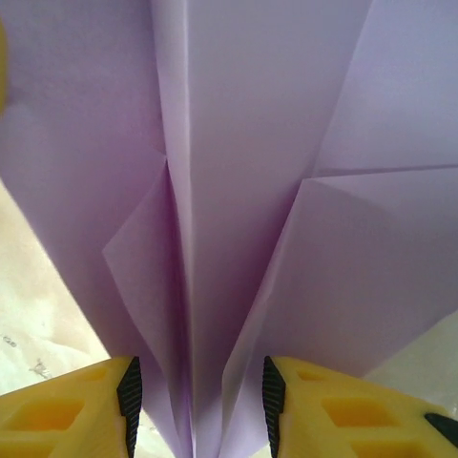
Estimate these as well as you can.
Along the direction of approach, how far does the plane at pixel column 258, row 143 lie ahead of the tips?
Answer:
Approximately 0.3 inches.
how much do we translate the arm in the plane normal to the approach direction to target the plane at pixel column 258, row 143
Answer:
Right 0.4 inches / up 2.2 inches.
